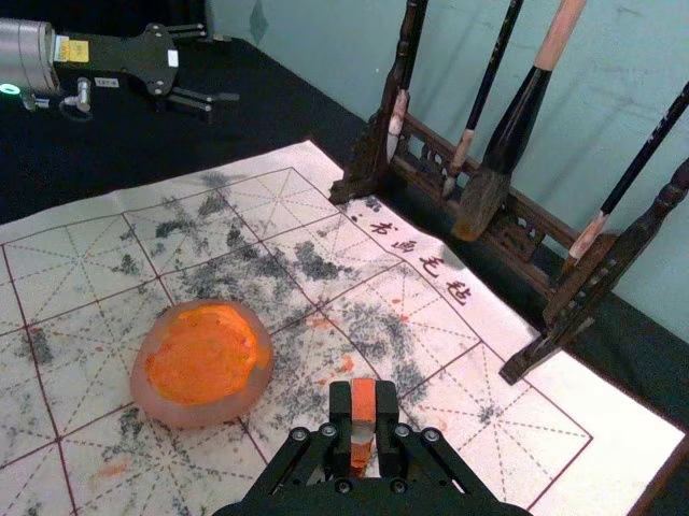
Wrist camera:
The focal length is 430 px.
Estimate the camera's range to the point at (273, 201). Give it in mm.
459 mm
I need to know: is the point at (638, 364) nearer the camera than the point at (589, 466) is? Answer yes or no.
no
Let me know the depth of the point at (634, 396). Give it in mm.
321 mm
